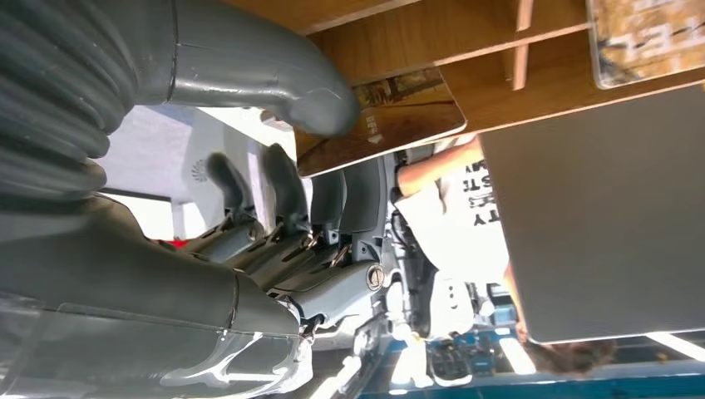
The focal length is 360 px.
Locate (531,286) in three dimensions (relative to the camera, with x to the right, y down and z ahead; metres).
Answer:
(0.112, 0.051, 0.220)

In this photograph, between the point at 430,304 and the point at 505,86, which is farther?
the point at 430,304

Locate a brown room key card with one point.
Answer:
(400,116)

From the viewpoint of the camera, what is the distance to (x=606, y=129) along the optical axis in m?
0.238

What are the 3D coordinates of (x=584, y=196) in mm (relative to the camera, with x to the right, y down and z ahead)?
(150, -5, 229)

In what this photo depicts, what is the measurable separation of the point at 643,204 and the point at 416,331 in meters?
1.830

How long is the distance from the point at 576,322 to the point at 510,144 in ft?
0.400

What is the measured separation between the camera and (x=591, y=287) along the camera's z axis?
0.212 m

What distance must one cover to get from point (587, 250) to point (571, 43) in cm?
13.3

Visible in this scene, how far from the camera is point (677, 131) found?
0.227m

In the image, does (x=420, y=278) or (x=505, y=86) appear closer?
(x=505, y=86)

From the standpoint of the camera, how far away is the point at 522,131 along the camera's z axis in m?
0.252

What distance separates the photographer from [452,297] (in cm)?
193.8

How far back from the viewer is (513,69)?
136 millimetres

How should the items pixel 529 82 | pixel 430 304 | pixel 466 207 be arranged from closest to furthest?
pixel 529 82, pixel 466 207, pixel 430 304

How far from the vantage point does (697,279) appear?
0.200 m

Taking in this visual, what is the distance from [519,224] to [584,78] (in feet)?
0.382

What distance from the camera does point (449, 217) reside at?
1025 millimetres
